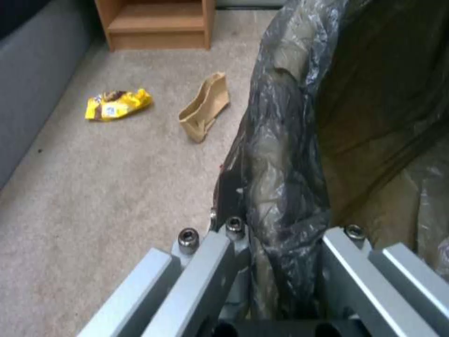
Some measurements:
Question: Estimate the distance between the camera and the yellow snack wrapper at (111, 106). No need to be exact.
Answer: 66 cm

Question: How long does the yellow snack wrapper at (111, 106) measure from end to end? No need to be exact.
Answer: 19 cm

